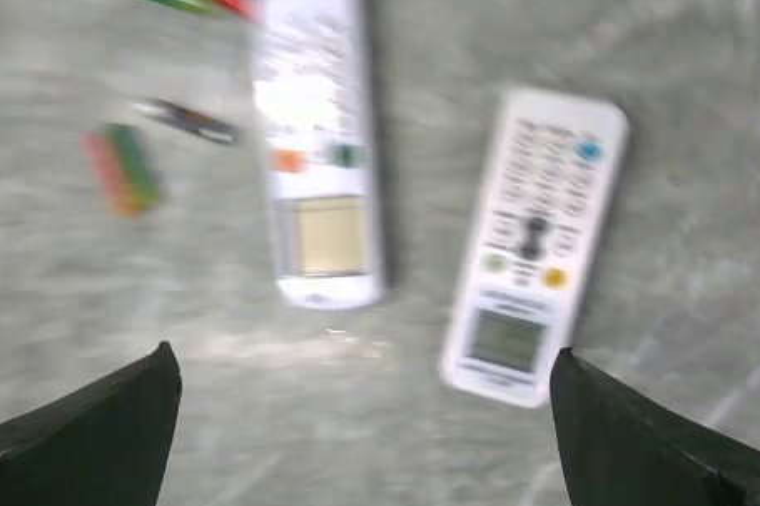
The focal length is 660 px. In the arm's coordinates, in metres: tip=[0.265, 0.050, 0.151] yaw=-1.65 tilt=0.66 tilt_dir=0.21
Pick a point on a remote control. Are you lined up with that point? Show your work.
Remote control: at (557, 144)
Where the gripper would land if it went straight down: (454, 241)
Offset right in the picture ≈ 0.043 m
Offset up in the picture ≈ 0.046 m
Picture right, in the arm's axes = (cos(yaw), sin(yaw)) = (cos(-1.65), sin(-1.65)) = (-0.079, -0.997)
Picture up, in the arm's axes = (-sin(yaw), cos(yaw)) = (0.997, -0.079)
Move = offset right · picture right + offset up · picture up = 0.043 · (-0.079, -0.997) + 0.046 · (0.997, -0.079) = (0.042, -0.047) m
New position = tip + move = (0.265, 0.050) + (0.042, -0.047) = (0.307, 0.003) m
Distance to move = √(0.042² + (-0.047)²) = 0.063 m
Lined up (within 0.02 m)? 0.063 ≥ 0.02, so no
